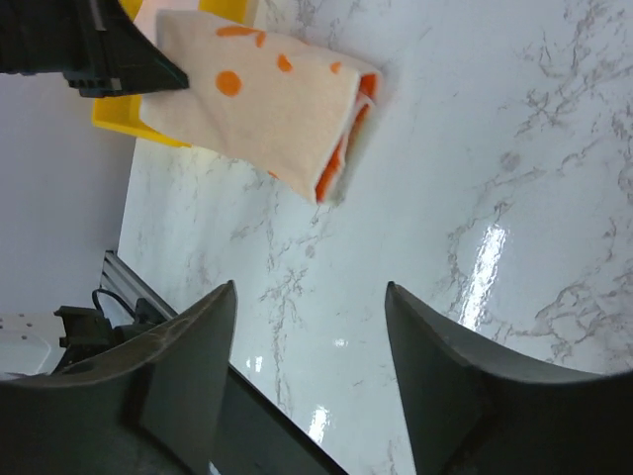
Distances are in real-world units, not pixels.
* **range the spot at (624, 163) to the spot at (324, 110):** 221 millimeters.
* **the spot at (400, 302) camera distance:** 127 millimeters.
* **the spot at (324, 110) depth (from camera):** 343 millimeters.
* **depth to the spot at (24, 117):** 652 millimeters.
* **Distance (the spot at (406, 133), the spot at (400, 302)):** 218 millimeters.
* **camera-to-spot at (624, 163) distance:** 212 millimeters.
